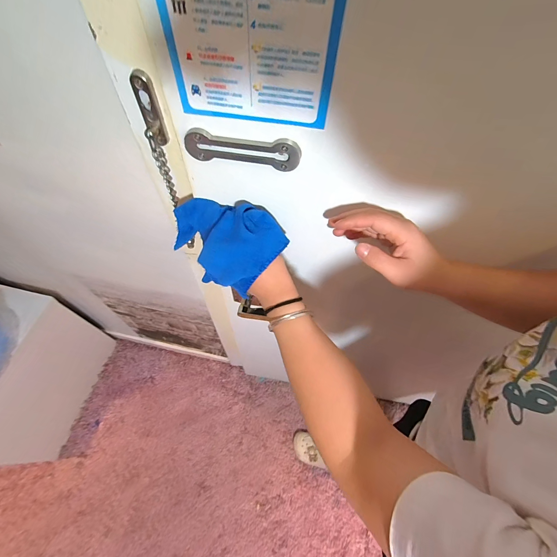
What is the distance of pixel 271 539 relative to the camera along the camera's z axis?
1014 mm

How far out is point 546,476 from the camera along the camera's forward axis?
0.168 meters

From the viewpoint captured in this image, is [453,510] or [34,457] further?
[34,457]

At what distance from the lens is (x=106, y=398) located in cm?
122.1

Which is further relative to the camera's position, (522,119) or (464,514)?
(522,119)

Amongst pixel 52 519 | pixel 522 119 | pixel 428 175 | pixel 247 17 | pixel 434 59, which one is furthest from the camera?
pixel 52 519

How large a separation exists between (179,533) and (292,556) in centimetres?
41.8

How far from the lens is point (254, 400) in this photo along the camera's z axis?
125.1 centimetres

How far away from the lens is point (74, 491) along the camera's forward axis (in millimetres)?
1068

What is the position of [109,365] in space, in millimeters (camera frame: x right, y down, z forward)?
(-784, 402, 1288)

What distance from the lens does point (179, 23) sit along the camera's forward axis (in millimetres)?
221

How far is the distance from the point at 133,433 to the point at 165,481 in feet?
0.769

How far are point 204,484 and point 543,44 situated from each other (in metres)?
1.458

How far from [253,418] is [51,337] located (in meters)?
0.916

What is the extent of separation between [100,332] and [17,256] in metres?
0.575

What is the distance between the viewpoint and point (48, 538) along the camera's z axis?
990 millimetres

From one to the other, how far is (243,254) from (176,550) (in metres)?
1.240

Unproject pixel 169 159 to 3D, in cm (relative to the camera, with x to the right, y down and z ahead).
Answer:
(-14.4, -15.7, 36.7)

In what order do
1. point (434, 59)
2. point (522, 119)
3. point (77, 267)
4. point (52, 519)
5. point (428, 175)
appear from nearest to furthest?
point (434, 59)
point (522, 119)
point (428, 175)
point (77, 267)
point (52, 519)

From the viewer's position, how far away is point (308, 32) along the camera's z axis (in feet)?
0.697

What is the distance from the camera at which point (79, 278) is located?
0.854 m

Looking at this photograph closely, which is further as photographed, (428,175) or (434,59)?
(428,175)

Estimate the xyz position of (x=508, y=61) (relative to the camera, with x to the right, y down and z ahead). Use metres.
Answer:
(0.298, -0.282, 0.361)
